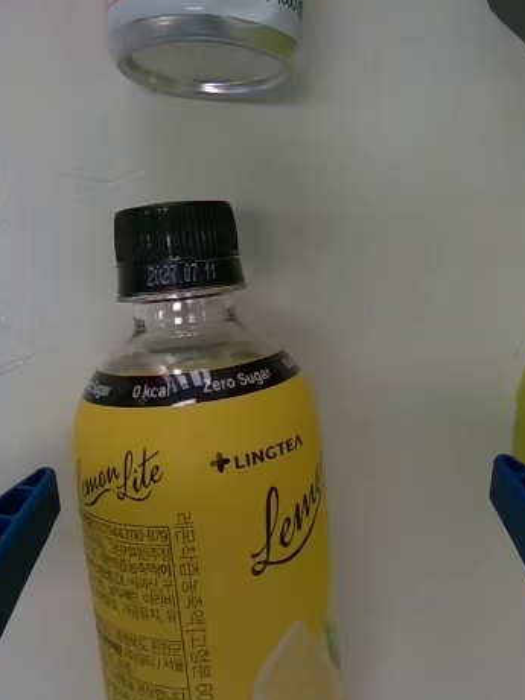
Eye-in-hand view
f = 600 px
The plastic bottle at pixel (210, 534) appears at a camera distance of 0.129 metres.
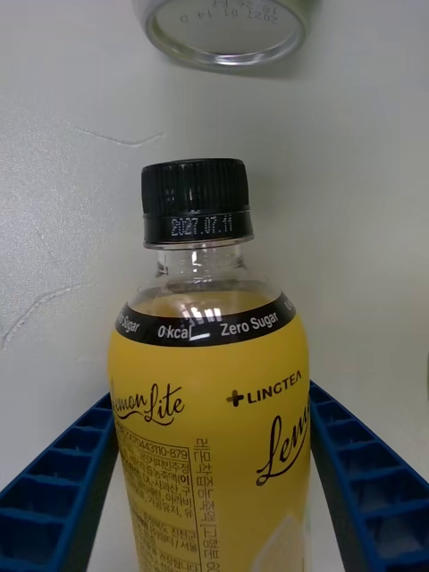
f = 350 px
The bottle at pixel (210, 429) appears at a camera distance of 0.084 metres.
